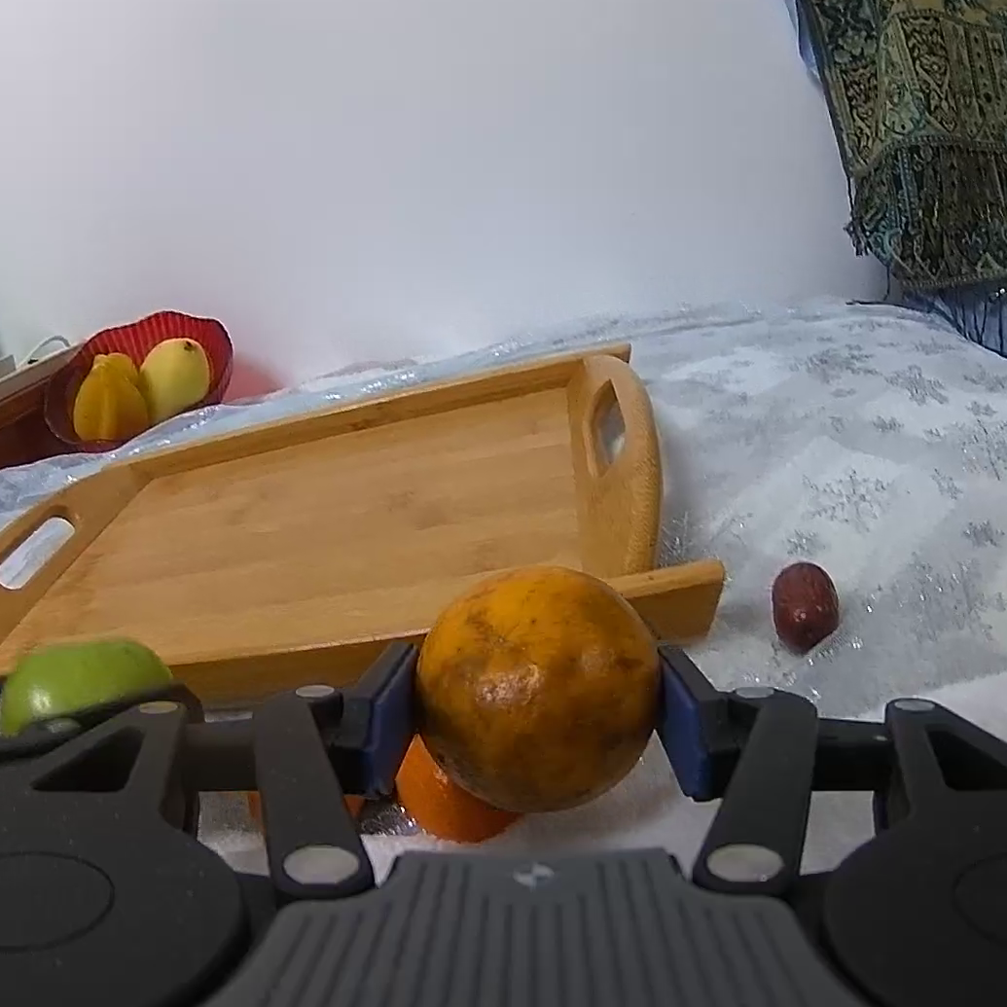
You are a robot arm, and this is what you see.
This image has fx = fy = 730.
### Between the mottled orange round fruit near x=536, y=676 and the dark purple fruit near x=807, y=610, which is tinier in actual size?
The dark purple fruit.

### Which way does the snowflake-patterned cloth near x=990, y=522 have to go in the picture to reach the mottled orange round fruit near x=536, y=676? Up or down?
Down.

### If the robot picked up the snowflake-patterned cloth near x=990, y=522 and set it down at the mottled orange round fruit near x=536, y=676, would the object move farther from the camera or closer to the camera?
Closer.

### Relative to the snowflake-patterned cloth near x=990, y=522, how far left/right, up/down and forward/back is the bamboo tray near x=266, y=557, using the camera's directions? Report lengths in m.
Left 0.300 m, down 0.019 m, forward 0.077 m.

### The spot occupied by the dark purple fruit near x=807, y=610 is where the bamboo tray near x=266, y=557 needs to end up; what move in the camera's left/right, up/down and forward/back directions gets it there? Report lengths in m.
Right 0.206 m, down 0.004 m, back 0.113 m.

